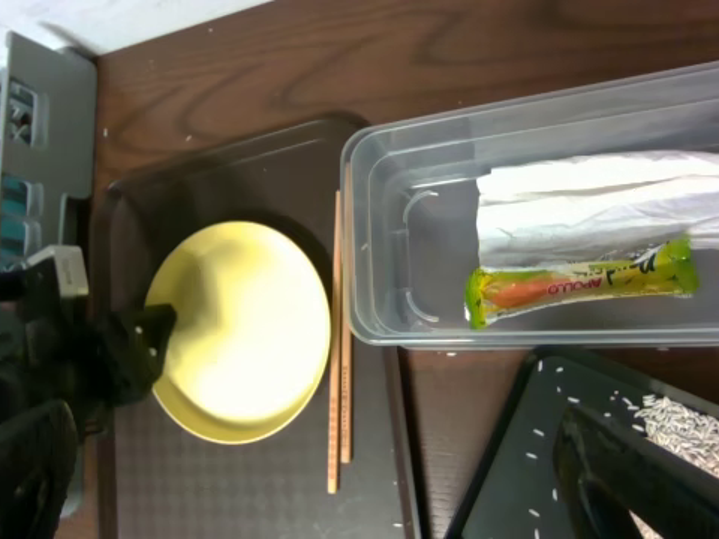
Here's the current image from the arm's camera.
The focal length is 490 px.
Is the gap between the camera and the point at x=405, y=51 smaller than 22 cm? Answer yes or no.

No

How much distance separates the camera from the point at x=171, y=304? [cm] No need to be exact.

Looks like 44 cm.

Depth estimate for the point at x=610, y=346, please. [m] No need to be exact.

Around 0.34 m.

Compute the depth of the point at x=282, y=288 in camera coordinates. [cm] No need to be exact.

41 cm or so.

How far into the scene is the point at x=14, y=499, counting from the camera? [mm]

It's 75 mm away.

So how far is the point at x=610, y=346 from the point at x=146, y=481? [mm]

Looks like 397 mm.

